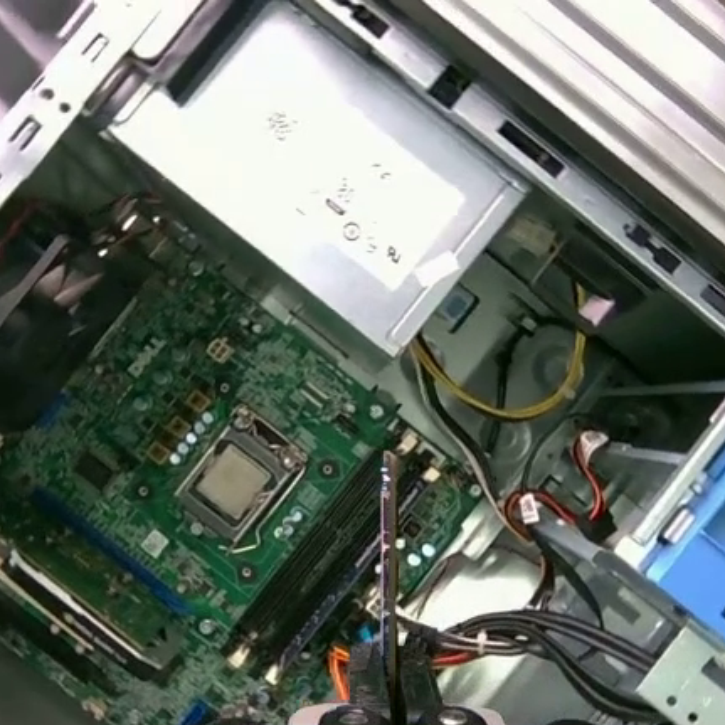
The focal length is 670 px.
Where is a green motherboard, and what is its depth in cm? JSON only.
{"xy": [165, 545], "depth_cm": 38.0}
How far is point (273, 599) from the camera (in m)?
0.38
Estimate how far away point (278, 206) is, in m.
0.24
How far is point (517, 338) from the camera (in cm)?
39.2
